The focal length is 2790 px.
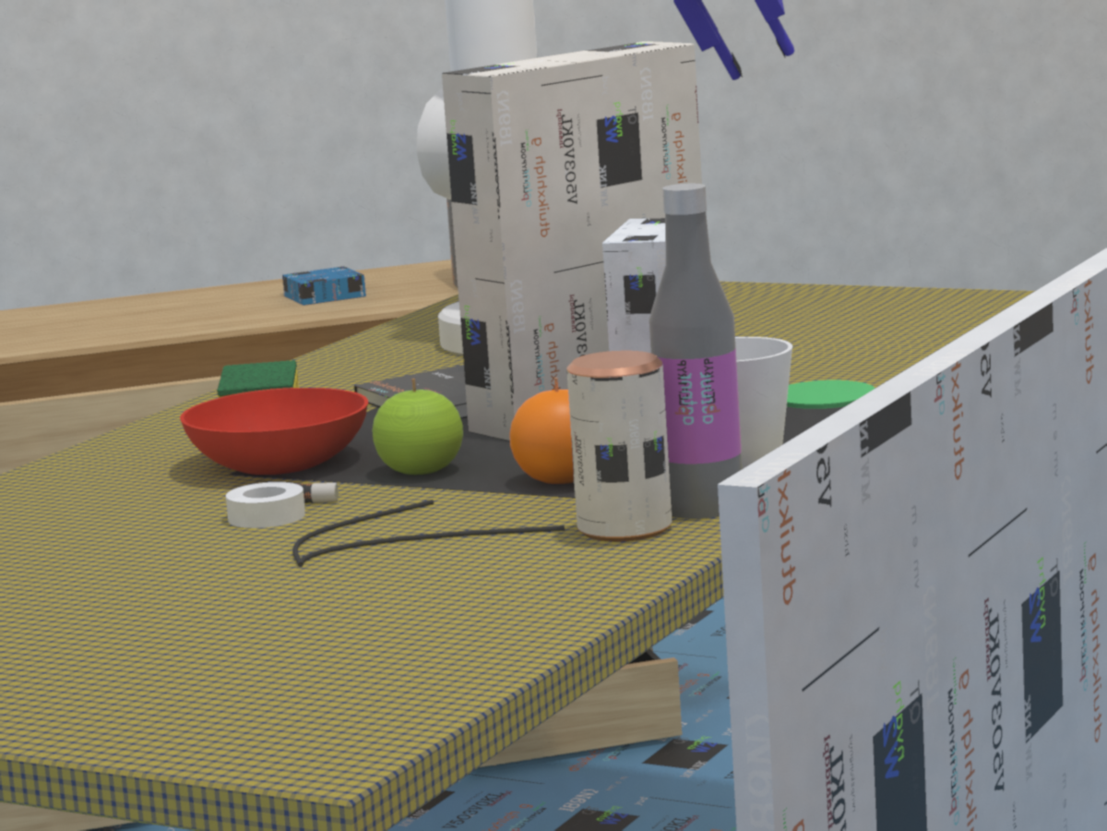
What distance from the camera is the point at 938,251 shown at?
5.45 meters

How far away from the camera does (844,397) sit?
227.5cm

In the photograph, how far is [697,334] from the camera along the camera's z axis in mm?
1931

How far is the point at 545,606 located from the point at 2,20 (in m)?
3.35

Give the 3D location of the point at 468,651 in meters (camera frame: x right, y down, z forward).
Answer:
(-0.052, 0.144, 1.705)

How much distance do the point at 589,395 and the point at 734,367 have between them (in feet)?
0.40

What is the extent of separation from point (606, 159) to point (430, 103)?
0.36 metres

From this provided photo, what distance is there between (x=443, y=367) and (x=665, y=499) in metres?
0.62

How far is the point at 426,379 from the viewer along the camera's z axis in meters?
2.41

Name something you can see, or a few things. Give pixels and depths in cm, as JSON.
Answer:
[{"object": "bottle", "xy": [696, 359], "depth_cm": 193.5}, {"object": "coaster", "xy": [826, 393], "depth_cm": 229.3}]

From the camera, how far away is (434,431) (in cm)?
210.5

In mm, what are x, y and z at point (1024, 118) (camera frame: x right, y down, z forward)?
(920, -579, 5441)

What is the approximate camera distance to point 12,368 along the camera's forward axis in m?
3.31

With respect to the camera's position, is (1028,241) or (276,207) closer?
(276,207)

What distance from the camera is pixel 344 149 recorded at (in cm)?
509.8

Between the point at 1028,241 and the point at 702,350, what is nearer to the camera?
the point at 702,350

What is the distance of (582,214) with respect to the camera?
2229mm

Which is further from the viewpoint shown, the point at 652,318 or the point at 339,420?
the point at 339,420
